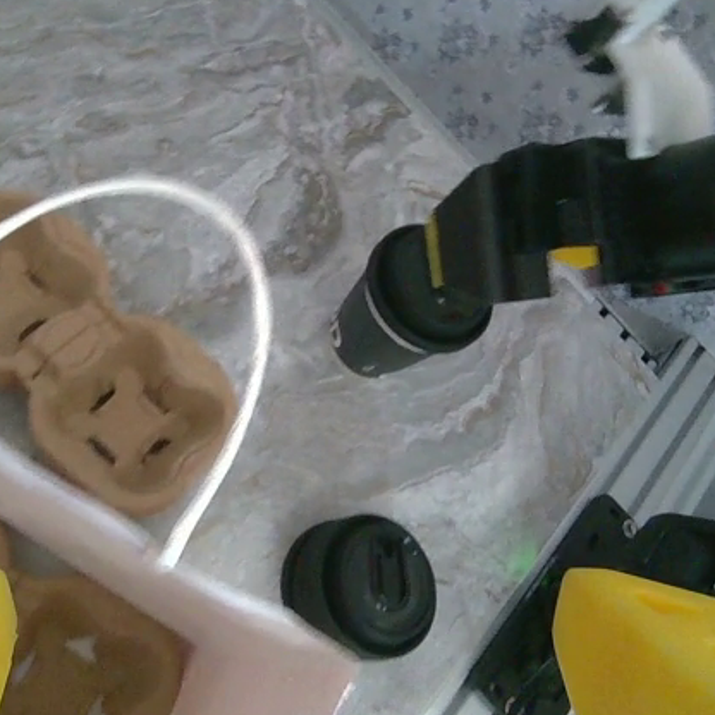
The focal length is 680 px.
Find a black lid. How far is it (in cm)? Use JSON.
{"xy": [356, 574], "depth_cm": 40.8}
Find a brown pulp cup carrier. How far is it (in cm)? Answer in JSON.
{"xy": [97, 674], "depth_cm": 38.6}
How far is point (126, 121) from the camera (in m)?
0.540
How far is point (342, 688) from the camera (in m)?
0.183
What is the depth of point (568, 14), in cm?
57.0
